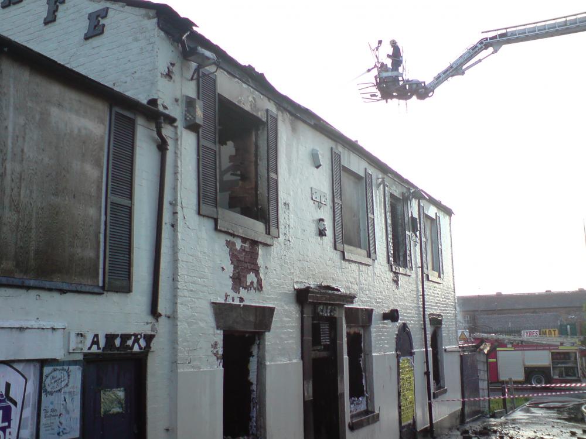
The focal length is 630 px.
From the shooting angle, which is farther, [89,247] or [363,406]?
[363,406]

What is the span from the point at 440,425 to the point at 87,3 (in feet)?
43.2

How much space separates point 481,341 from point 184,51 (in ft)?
54.6

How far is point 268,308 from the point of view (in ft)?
30.5

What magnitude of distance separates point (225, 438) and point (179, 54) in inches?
204

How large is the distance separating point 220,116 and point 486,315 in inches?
2536

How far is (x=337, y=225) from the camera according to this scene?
1199 centimetres

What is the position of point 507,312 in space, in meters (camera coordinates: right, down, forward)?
(24.27, 10.50, 71.12)

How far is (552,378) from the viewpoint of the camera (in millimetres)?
34594

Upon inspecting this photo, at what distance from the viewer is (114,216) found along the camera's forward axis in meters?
6.82

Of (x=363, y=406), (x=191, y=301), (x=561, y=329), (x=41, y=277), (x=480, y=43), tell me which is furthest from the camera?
(x=561, y=329)

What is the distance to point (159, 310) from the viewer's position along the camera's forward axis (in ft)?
23.6

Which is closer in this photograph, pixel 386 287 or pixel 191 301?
pixel 191 301

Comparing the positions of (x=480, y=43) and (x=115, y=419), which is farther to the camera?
(x=480, y=43)

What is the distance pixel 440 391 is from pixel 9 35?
43.4 ft

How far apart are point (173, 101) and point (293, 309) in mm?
3911

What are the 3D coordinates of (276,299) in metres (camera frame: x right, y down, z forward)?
(-0.25, 1.22, 9.59)

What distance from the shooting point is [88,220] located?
652cm

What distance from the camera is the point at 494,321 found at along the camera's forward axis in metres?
63.3

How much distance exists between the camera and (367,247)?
521 inches

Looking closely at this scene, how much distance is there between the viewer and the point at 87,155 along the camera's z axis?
664 cm

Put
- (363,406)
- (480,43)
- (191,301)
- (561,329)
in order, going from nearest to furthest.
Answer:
(191,301) → (363,406) → (480,43) → (561,329)

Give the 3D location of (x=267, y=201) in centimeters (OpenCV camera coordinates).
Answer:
(-39, -27, 968)
